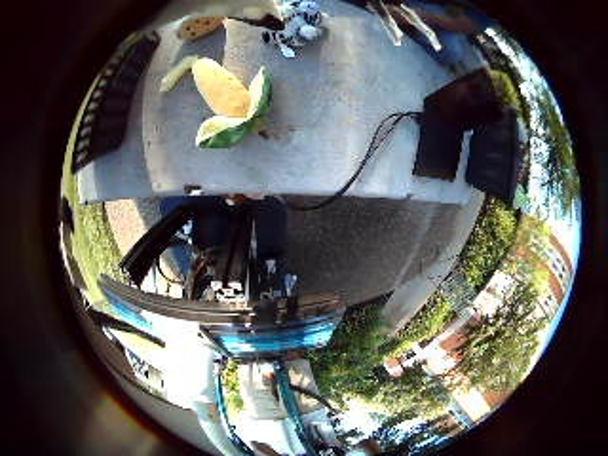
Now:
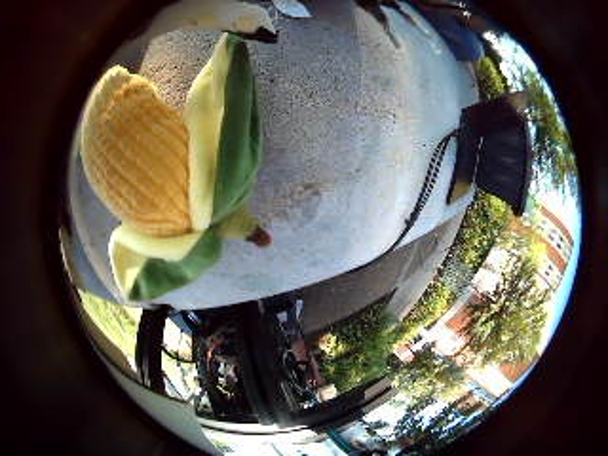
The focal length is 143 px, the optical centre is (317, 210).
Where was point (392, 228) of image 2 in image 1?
[346, 167]
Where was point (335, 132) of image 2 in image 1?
[303, 105]
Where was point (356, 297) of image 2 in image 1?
[351, 290]
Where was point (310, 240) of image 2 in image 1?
[288, 155]
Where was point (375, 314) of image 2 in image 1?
[367, 313]
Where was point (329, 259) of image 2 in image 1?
[299, 173]
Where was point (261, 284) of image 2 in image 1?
[258, 177]
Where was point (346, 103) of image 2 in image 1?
[309, 93]
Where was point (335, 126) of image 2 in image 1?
[303, 102]
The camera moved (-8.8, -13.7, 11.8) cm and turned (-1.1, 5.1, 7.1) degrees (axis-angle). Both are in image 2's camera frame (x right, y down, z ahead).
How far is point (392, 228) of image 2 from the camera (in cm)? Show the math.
Match in image 1: (346, 167)
Lens distortion: small
With the camera's turn undone = (346, 167) rotated by (1.1, -5.1, -7.1) degrees = (327, 162)
Parallax in y = 162 − 228 = -66 px
Pixels from centre = 162 − 210 = -48 px
Depth = (focal length × move down − pixels from centre × move ahead) ÷ parallax = (143 × (-13.7) − (-48) × 11.8) ÷ (-66) = (-1959.1 − (-566.4)) ÷ (-66) = -1392.7 ÷ (-66) = 21.1 cm
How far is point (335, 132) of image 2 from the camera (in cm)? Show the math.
Match in image 1: (303, 105)
Lens distortion: too large to triangulate
Depth ≈ 10.9 cm
